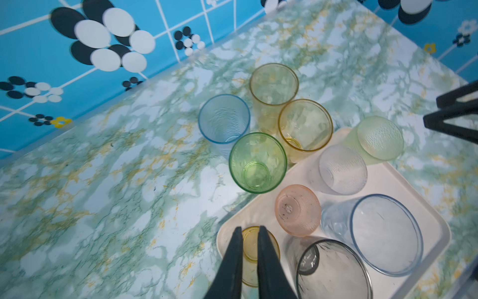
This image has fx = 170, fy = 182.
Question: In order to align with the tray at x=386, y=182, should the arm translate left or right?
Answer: right

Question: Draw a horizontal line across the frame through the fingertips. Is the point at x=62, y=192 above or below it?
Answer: above

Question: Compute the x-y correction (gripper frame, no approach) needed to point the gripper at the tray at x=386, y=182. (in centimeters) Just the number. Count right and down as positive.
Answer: (29.1, 14.9)

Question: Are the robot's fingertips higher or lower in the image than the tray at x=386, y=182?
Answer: lower

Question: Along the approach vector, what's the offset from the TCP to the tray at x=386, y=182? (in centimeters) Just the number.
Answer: 21.2

